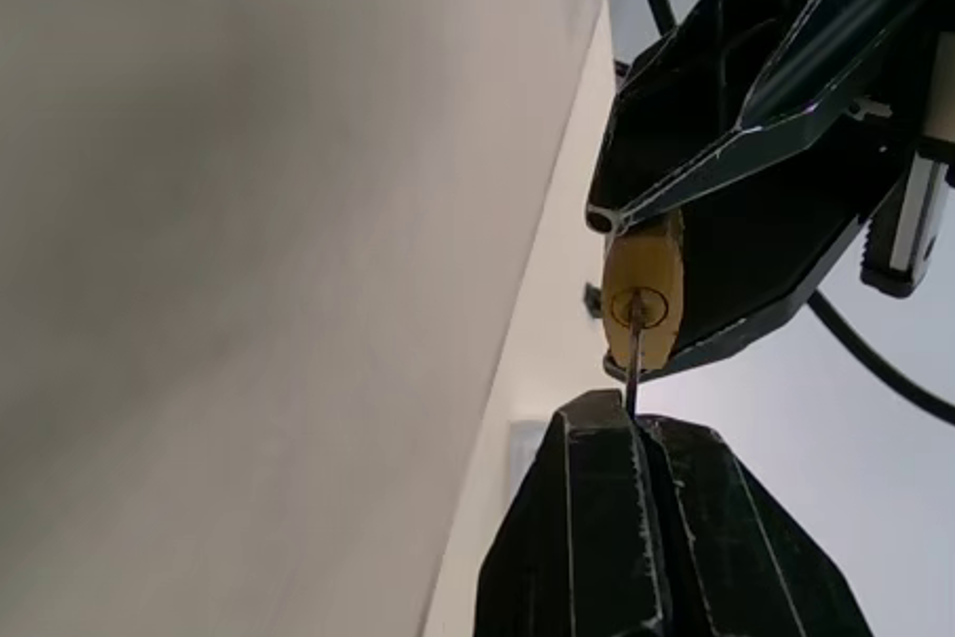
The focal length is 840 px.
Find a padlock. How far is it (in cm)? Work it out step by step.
Position in the image: (637, 300)
Edge pixels: (640, 230), (640, 372)
Apparent size = 372 - 230 = 142 px
Actual size ≈ 1.8 cm
Distance from the camera = focal length × actual size / apparent size = 840 × 1.8 / 142 = 10.6 cm
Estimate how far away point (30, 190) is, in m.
0.13
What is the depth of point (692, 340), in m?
0.14
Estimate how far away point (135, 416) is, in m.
0.16
